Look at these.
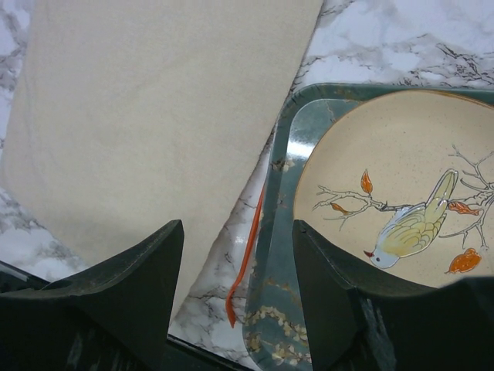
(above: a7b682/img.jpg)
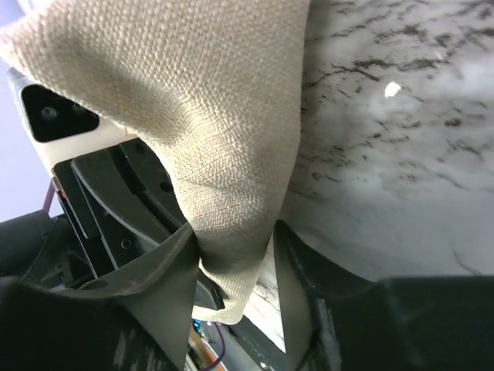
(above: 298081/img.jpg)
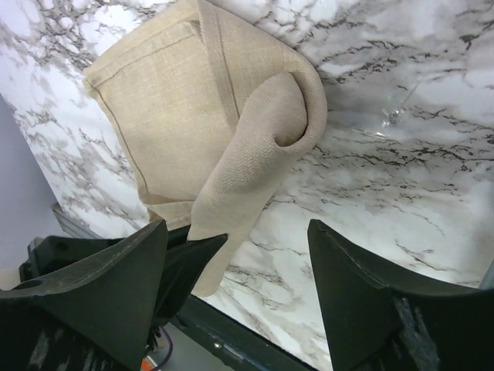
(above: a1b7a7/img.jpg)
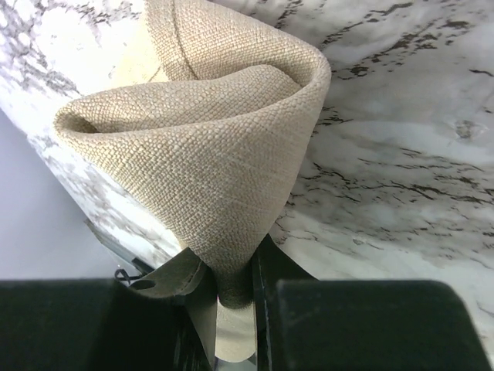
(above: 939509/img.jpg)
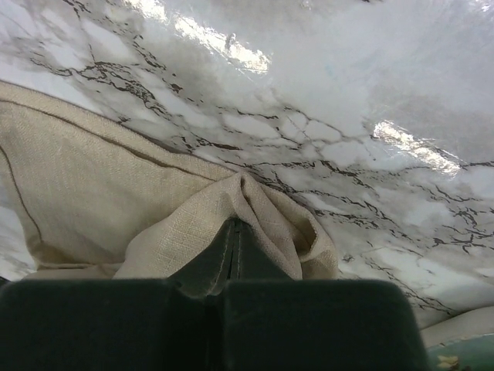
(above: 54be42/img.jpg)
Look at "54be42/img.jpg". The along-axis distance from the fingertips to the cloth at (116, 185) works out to 30 mm.
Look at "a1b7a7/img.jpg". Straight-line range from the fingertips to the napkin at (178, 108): 136 mm.
